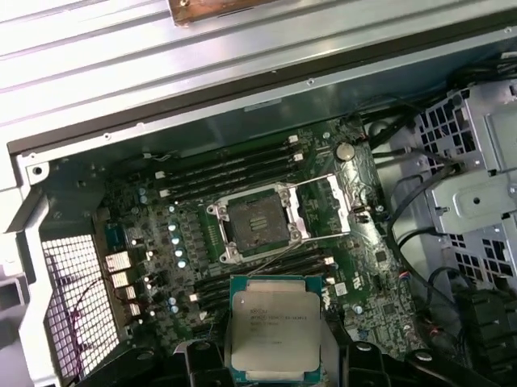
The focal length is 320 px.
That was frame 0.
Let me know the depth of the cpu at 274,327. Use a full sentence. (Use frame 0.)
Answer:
The cpu at 274,327 appears at a camera distance of 0.153 m.
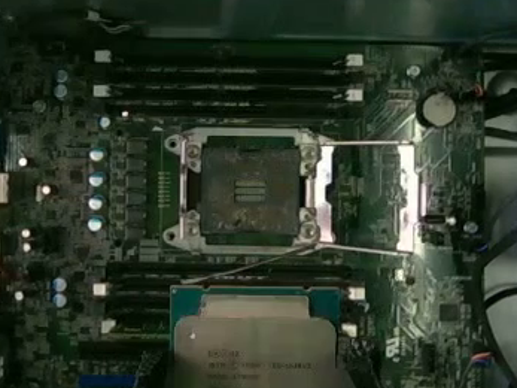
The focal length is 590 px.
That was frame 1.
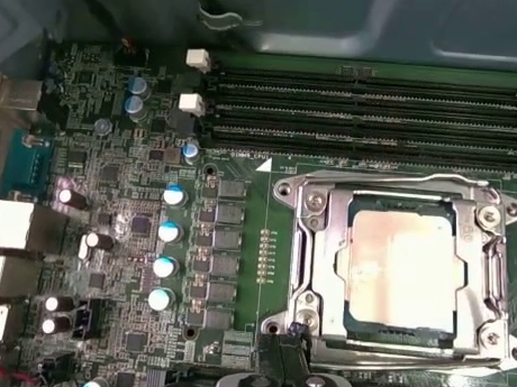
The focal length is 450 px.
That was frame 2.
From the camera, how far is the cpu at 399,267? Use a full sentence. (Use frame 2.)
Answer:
The z-distance from the camera to the cpu at 399,267 is 0.175 m.
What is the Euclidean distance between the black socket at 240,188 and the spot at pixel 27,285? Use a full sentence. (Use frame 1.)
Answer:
Measured point to point, the black socket at 240,188 and the spot at pixel 27,285 are 0.141 m apart.
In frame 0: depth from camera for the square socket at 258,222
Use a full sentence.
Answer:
The square socket at 258,222 has a depth from the camera of 0.352 m.
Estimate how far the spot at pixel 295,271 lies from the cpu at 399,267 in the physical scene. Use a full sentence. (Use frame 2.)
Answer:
A straight line from the cpu at 399,267 to the spot at pixel 295,271 would be 0.041 m long.
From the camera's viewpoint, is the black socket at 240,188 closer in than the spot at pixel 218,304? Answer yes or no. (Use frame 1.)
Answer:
No.
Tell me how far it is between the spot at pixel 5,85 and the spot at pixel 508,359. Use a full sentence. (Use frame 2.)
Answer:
As the crow flies, the spot at pixel 5,85 to the spot at pixel 508,359 is 0.222 m.
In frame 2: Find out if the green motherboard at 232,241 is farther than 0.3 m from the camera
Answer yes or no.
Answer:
No.
